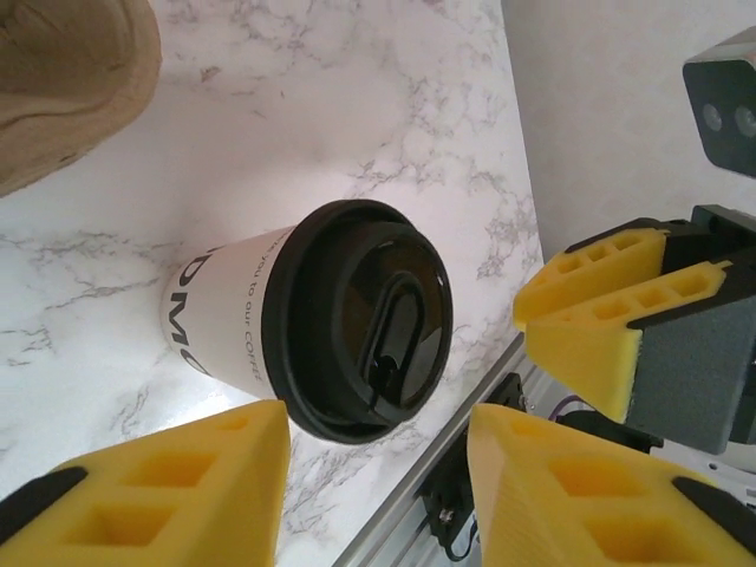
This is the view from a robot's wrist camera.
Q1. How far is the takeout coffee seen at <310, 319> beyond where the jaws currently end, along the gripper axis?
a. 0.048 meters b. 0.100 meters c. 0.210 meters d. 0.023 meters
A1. a

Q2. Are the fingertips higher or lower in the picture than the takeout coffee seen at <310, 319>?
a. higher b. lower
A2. b

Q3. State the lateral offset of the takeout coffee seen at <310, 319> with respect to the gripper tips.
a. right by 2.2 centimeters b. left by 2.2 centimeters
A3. b

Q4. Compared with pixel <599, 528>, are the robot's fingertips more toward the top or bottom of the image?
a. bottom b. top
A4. b

